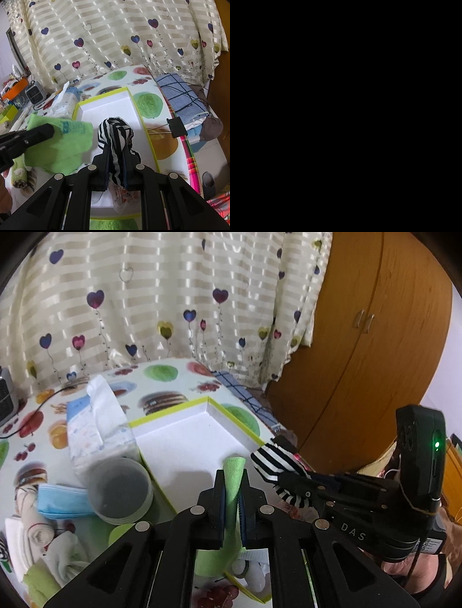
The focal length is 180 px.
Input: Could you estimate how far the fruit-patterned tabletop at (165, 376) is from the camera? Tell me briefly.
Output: The camera sees the fruit-patterned tabletop at (165, 376) at a depth of 398 mm.
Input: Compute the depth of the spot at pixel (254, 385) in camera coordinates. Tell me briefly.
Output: The spot at pixel (254, 385) lies at roughly 950 mm from the camera.
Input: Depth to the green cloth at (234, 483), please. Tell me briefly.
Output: Along the camera's viewing axis, the green cloth at (234, 483) is 95 mm out.
